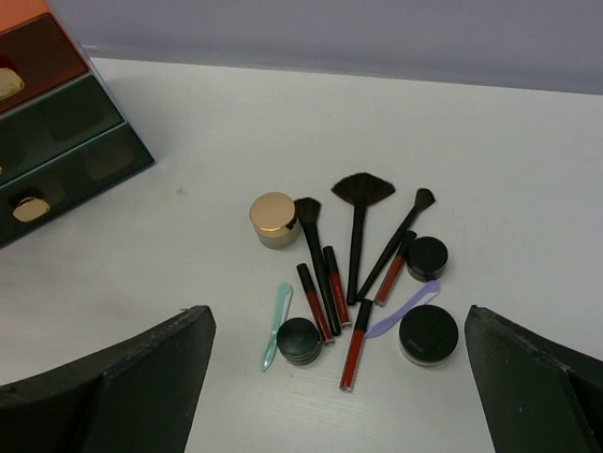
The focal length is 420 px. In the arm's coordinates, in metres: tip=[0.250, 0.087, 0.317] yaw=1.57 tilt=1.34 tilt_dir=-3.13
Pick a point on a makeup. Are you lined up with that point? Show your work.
Makeup: pixel (365, 306)
Where the gripper would land if lowered vertically: (362, 421)
Error right in the image ≈ 0.007 m
Error up in the image ≈ 0.123 m
Image right, in the arm's axes = (cos(yaw), sin(yaw)) = (cos(1.57), sin(1.57)) = (0.001, 1.000)
Image up, in the arm's axes = (-sin(yaw), cos(yaw)) = (-1.000, 0.001)
Move = error right × image right + error up × image up = 0.007 × (0.001, 1.000) + 0.123 × (-1.000, 0.001) = (-0.123, 0.007) m
Target = tip + move = (0.250, 0.087) + (-0.123, 0.007) = (0.127, 0.094) m
Distance to move = √((-0.123)² + 0.007²) = 0.123 m
Lined up (within 0.02 m)? 0.123 ≥ 0.02, so no
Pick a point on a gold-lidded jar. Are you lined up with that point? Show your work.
Gold-lidded jar: pixel (271, 212)
Where the gripper would land if lowered vertically: (362, 421)
Error right in the image ≈ -0.100 m
Error up in the image ≈ 0.232 m
Image right, in the arm's axes = (cos(yaw), sin(yaw)) = (cos(1.57), sin(1.57)) = (0.001, 1.000)
Image up, in the arm's axes = (-sin(yaw), cos(yaw)) = (-1.000, 0.001)
Move = error right × image right + error up × image up = -0.100 × (0.001, 1.000) + 0.232 × (-1.000, 0.001) = (-0.232, -0.100) m
Target = tip + move = (0.250, 0.087) + (-0.232, -0.100) = (0.018, -0.013) m
Distance to move = √((-0.232)² + (-0.100)²) = 0.253 m
Lined up (within 0.02 m)? 0.253 ≥ 0.02, so no
